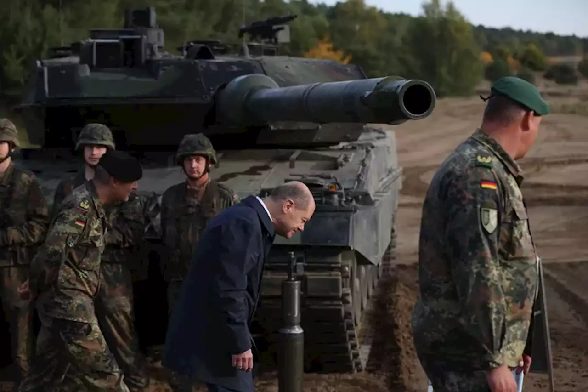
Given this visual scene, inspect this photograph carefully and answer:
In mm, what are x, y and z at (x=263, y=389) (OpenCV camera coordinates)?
(-228, 1468, 6539)

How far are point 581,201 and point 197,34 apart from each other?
1812 centimetres

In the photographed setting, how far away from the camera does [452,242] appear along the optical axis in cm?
321

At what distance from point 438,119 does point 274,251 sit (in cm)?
2398

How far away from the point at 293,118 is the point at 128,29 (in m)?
3.15

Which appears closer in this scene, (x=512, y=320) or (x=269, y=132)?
(x=512, y=320)

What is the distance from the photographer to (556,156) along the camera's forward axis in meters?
23.3

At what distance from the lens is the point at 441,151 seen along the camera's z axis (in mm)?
25484

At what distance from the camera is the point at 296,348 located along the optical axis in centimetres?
540

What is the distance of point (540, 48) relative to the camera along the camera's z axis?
33.7 metres

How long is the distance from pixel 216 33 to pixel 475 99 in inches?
411

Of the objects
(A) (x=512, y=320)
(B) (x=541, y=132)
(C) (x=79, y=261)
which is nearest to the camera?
(A) (x=512, y=320)

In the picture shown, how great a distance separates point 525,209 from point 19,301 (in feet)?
12.9

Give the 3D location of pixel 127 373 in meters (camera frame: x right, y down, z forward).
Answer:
(-1.14, 1.22, 5.90)

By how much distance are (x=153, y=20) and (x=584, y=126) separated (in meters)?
20.4

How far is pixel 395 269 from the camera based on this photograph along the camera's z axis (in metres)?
11.6

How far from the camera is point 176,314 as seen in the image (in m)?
3.88

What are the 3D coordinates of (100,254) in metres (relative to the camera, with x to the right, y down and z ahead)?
(-1.10, 0.34, 4.93)

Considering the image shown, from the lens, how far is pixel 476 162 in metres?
3.25

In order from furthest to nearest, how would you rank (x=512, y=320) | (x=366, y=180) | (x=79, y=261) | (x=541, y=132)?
(x=541, y=132) → (x=366, y=180) → (x=79, y=261) → (x=512, y=320)

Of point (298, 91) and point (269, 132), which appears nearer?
point (298, 91)

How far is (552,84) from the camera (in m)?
30.1

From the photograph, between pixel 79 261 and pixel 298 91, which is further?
pixel 298 91
